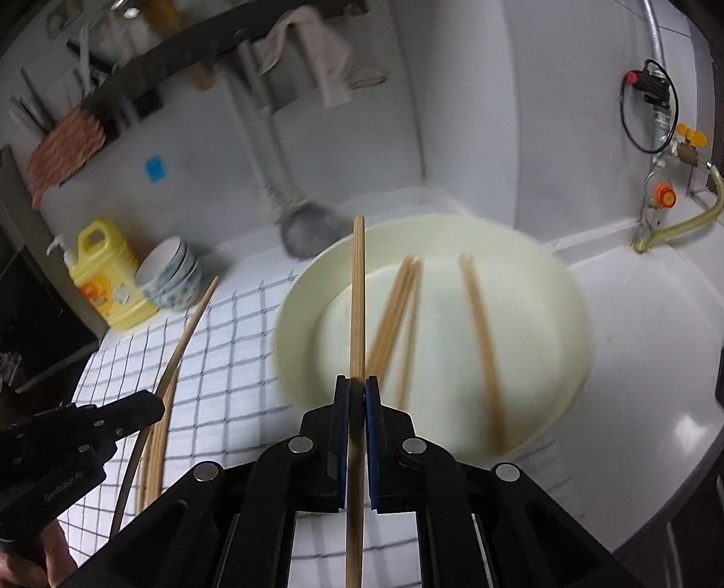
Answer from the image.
Query: I'd like to know which is nearer the camera: the spot at pixel (588, 335) or the spot at pixel (346, 192).
Result: The spot at pixel (588, 335)
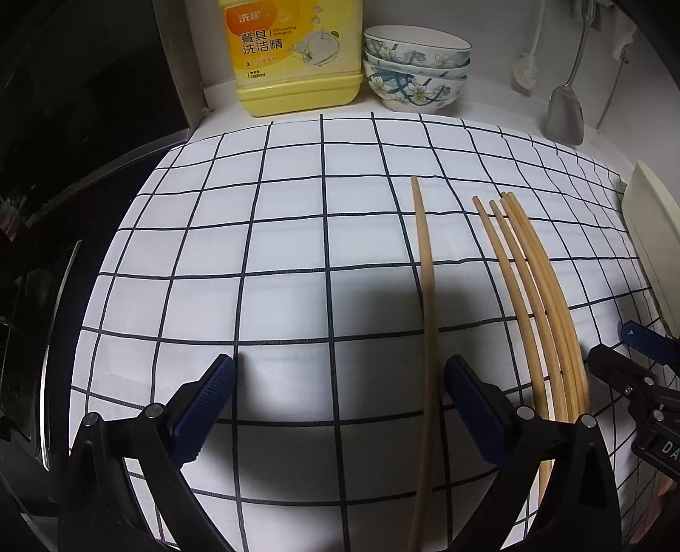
Query: I'd like to know which is nearer the camera: the spot at pixel (416, 159) or the spot at pixel (201, 424).
Result: The spot at pixel (201, 424)
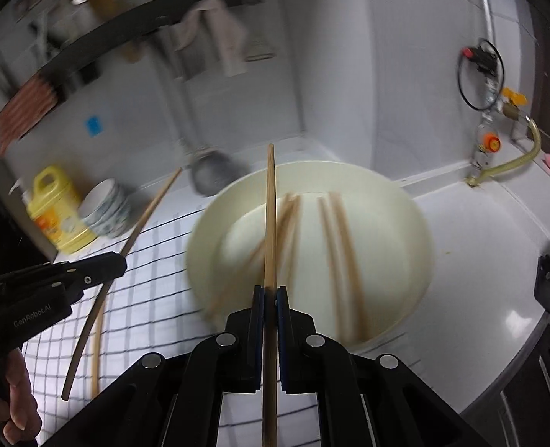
Query: I'd like to know which is nearer the camera: the spot at pixel (233, 399) or the spot at pixel (132, 270).
Result: The spot at pixel (233, 399)
